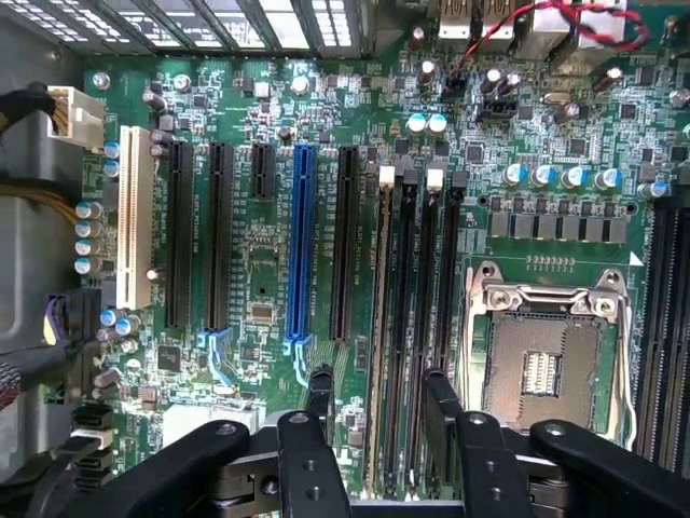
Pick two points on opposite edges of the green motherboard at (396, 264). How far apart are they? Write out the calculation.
True size: about 23.8 cm
Opposite edges: (152, 286), (651, 242)
Apparent size = sqrt((651 - 152)^2 + (286 - 242)^2) = 501 px
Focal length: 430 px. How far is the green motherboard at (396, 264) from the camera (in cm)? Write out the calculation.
Distance = focal length * true size / apparent size = 430 * 23.8 / 501 = 20.4 cm
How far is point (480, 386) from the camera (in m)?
0.201
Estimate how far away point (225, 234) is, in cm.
20.6
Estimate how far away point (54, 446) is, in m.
0.215
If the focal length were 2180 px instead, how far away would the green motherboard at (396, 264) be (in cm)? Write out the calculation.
Distance = focal length * true size / apparent size = 2180 * 23.8 / 501 = 103.6 cm
